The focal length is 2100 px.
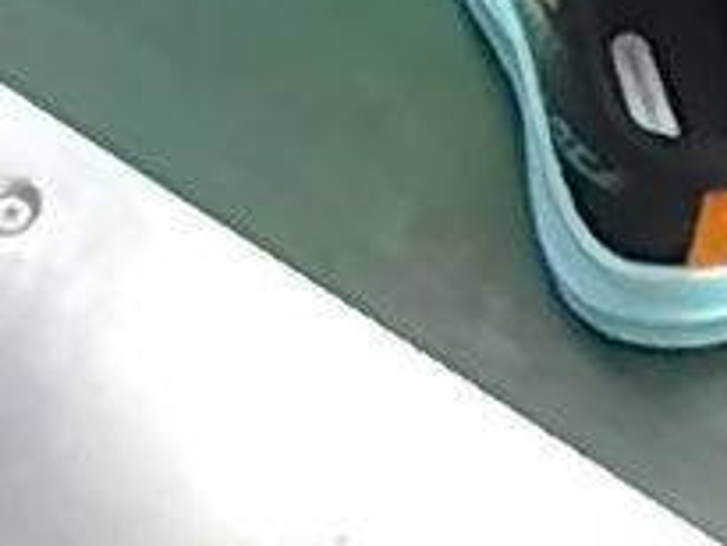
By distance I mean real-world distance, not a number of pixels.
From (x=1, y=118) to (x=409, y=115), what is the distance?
0.125m

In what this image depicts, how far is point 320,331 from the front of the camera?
56.7cm

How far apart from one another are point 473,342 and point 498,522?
68 millimetres

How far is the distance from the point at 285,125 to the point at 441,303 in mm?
84

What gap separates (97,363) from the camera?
0.565m

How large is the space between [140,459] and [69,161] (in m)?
0.094

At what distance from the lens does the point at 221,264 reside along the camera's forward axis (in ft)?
1.881

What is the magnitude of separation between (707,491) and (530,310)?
0.233ft

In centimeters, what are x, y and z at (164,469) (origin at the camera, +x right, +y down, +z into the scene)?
(-5.2, 5.2, 55.0)

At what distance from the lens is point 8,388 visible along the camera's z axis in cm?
56.5

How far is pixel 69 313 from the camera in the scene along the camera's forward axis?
572 millimetres

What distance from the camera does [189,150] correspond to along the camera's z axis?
0.660m

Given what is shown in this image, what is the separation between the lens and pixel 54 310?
57.3 centimetres

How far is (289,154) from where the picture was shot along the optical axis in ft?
2.123

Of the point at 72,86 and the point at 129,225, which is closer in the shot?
the point at 129,225

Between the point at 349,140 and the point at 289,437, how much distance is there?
4.81 inches

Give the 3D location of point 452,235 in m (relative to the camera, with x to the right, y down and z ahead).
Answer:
(0.026, -0.011, 0.614)

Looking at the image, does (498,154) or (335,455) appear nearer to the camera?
(335,455)

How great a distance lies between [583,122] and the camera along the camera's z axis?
567 millimetres

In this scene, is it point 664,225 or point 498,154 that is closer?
point 664,225

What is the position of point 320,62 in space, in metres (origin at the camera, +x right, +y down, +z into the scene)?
(-0.013, -0.065, 0.653)
